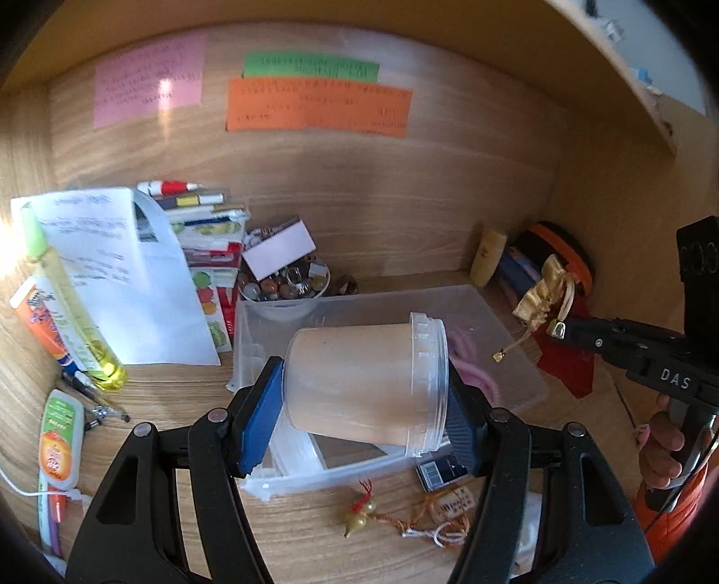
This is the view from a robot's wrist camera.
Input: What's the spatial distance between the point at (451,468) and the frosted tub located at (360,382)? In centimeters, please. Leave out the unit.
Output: 18.2
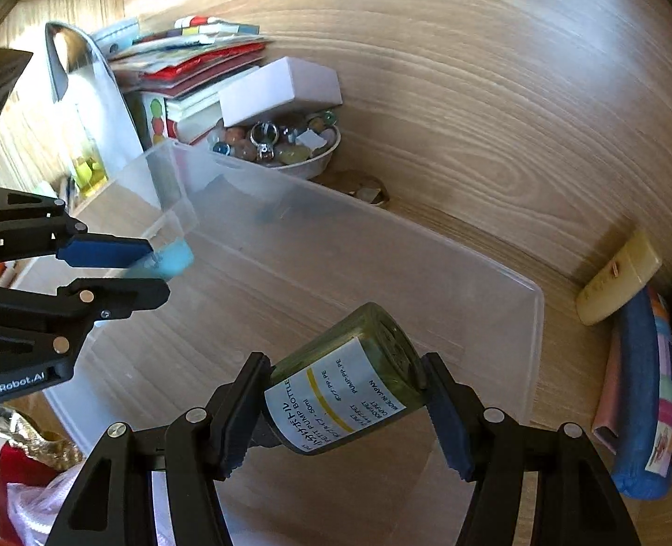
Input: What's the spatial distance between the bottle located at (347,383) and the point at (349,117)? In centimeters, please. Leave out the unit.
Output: 22.8
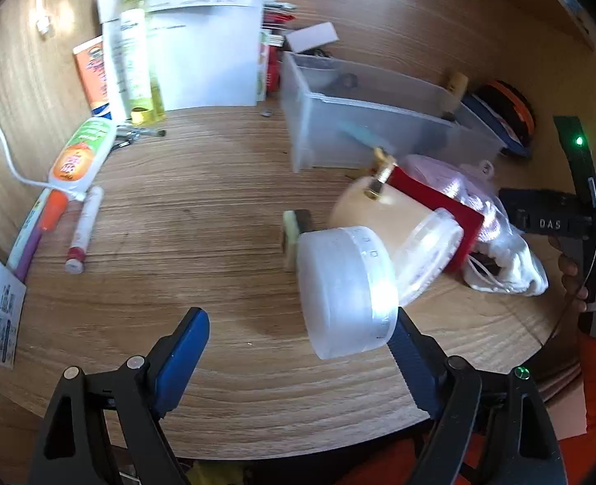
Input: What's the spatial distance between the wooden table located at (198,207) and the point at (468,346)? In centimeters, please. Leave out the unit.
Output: 23.4
